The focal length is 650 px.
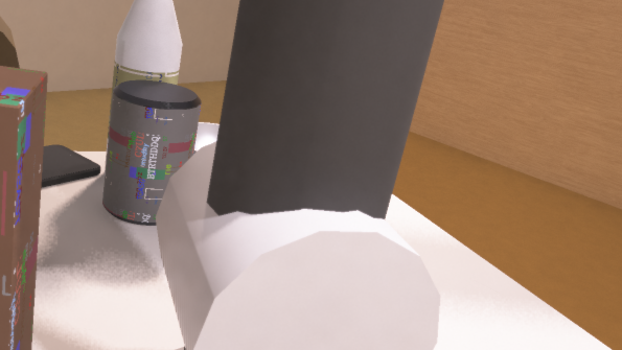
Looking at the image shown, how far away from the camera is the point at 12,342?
280mm

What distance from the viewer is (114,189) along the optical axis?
0.537 m

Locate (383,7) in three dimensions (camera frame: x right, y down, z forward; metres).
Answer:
(0.023, -0.054, 0.213)

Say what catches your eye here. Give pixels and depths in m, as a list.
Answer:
- can (146, 145): 0.517 m

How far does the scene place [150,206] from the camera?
53.7 centimetres

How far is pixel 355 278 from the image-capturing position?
0.764 ft

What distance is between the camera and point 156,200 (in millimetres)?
537

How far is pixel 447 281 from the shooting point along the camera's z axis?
1.857ft

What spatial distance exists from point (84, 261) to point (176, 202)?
222 mm

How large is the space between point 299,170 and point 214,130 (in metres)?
0.506

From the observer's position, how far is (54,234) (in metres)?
0.500

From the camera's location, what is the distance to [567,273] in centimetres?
254.0

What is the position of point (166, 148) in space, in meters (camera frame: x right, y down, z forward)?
(-0.117, -0.021, 0.523)
